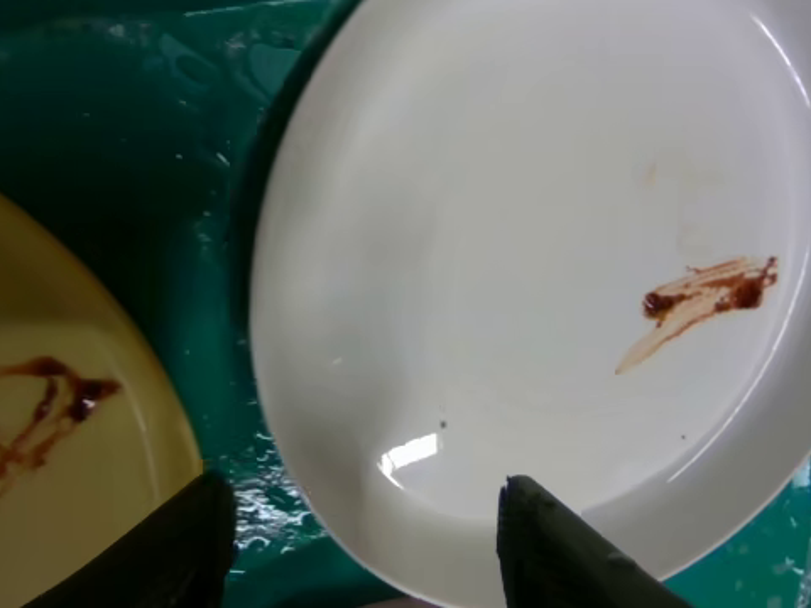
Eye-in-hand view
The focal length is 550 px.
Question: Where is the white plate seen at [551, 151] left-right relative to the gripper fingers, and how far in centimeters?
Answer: Right 4.7 centimeters

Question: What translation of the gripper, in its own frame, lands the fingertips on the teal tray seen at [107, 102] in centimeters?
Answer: Left 5.1 centimeters / up 6.1 centimeters / forward 4.6 centimeters

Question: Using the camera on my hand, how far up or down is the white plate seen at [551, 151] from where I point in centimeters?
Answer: Up 4.7 centimeters

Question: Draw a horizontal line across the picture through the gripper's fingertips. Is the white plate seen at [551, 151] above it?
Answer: Yes

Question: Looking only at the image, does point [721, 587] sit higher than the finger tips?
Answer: No

